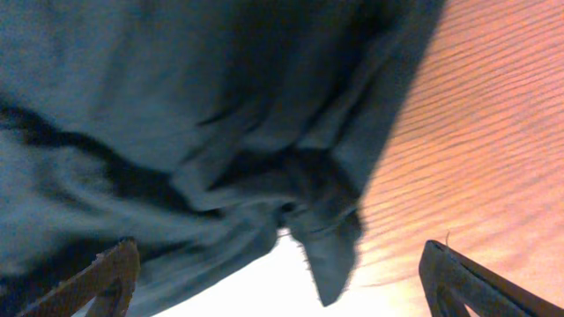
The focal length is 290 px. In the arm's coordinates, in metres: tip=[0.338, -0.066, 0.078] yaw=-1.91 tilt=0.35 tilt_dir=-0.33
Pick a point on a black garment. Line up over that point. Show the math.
Black garment: pixel (198, 111)
Going straight down, the gripper lands at: (280, 203)
Error right in the picture ≈ -0.052 m
Error up in the picture ≈ 0.056 m
Picture right, in the arm's axes = (cos(yaw), sin(yaw)) = (cos(-1.91), sin(-1.91)) = (-0.333, -0.943)
Picture up, in the arm's axes = (-sin(yaw), cos(yaw)) = (0.943, -0.333)
Move = error right · picture right + error up · picture up = -0.052 · (-0.333, -0.943) + 0.056 · (0.943, -0.333) = (0.070, 0.030) m
New position = tip + move = (0.338, -0.066) + (0.070, 0.030) = (0.408, -0.036) m
Length of the move = √(0.070² + 0.030²) = 0.076 m
Lined up to begin with (within 0.02 m)? 0.076 ≥ 0.02, so no
